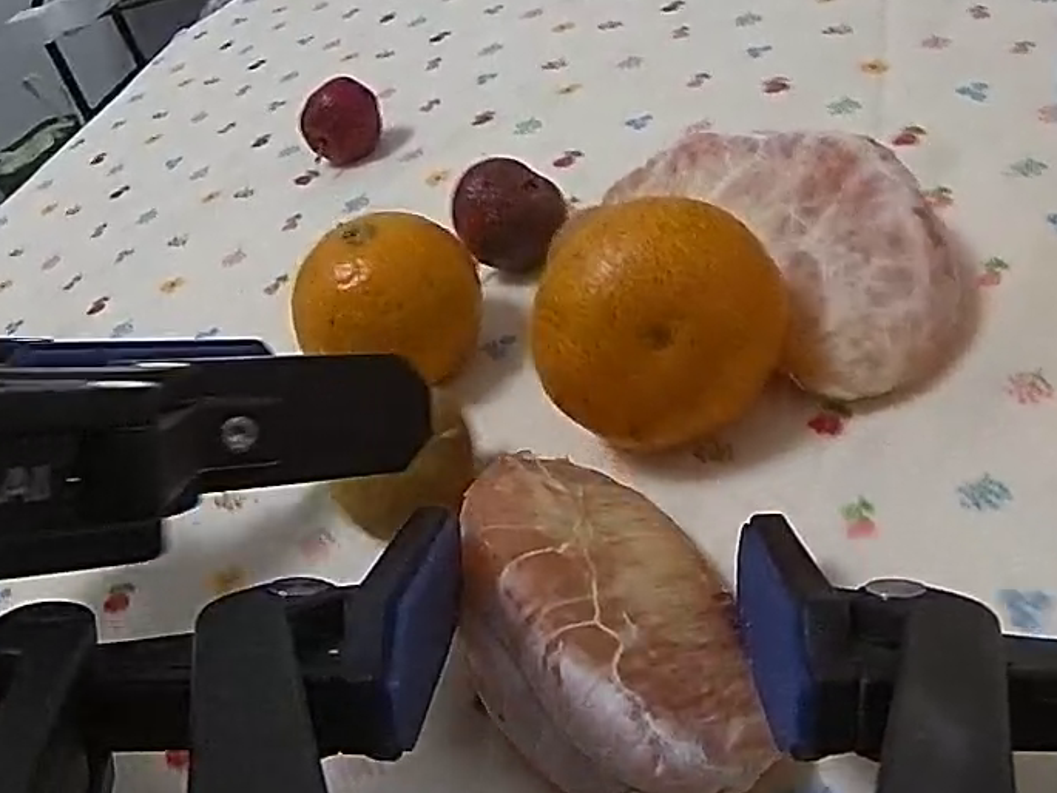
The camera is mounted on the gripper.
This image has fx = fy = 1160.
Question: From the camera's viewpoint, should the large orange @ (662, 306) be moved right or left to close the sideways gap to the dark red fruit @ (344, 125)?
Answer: Left.

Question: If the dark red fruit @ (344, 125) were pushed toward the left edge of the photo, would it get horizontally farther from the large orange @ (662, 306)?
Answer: Yes.

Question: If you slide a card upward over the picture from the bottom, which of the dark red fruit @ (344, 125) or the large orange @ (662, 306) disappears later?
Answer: The dark red fruit.

